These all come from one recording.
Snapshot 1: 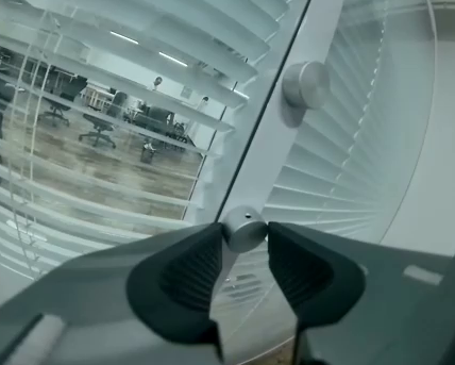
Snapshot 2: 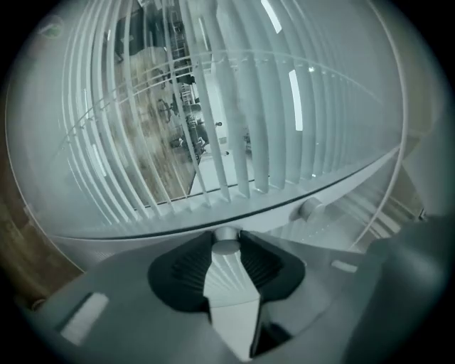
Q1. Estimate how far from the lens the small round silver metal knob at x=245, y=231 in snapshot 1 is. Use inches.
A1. 3.5

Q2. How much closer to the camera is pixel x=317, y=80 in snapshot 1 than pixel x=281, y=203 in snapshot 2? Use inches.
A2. 1.3

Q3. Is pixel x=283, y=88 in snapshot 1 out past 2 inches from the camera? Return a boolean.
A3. true

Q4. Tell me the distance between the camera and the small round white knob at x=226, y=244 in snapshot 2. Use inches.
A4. 3.2

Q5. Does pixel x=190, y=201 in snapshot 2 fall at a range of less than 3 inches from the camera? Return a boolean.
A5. false

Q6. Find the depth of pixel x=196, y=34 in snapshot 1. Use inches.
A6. 2.8

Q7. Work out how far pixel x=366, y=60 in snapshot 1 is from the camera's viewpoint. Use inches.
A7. 5.1

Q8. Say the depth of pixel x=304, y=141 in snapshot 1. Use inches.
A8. 5.2

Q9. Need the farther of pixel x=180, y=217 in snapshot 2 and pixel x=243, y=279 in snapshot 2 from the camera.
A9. pixel x=243, y=279 in snapshot 2

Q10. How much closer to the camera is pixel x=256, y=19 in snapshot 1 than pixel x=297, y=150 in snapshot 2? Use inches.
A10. 1.3

